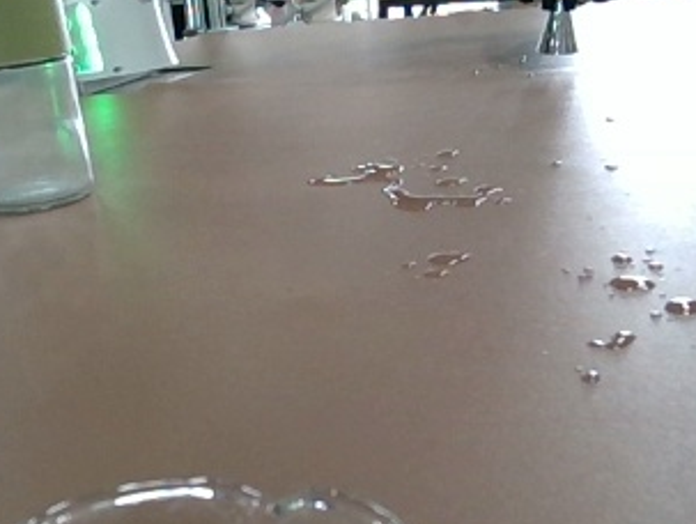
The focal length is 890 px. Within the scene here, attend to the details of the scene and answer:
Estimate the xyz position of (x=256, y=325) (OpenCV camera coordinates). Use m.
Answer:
(-0.034, 0.024, 0.329)

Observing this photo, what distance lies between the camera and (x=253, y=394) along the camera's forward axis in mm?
276

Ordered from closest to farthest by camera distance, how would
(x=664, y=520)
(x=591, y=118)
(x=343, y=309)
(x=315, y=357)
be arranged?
(x=664, y=520) < (x=315, y=357) < (x=343, y=309) < (x=591, y=118)

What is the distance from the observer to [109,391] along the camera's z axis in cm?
28.4

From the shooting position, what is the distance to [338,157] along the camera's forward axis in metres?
0.587

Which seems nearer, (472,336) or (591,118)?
(472,336)

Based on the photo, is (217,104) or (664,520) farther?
(217,104)

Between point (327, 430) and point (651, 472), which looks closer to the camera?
point (651, 472)

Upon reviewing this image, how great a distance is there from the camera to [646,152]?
534 millimetres

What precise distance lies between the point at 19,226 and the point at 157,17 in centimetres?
63.2

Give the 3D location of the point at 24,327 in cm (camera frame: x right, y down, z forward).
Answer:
(-12.7, 2.6, 34.3)

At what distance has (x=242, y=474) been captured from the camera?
23.2cm

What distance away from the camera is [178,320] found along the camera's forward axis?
13.35 inches

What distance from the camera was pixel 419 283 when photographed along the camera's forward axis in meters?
0.359

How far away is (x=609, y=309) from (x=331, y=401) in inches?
4.44

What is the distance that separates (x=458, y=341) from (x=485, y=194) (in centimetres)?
18.6

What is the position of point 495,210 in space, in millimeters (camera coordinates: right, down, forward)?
(72, -25, 445)

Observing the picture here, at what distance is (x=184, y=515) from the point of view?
0.154 meters

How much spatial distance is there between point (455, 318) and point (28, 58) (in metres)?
0.310

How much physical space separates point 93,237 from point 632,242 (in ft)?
0.861

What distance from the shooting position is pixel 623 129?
60.1 cm

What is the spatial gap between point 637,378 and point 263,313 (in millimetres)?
139

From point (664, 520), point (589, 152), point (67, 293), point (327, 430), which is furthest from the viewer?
point (589, 152)
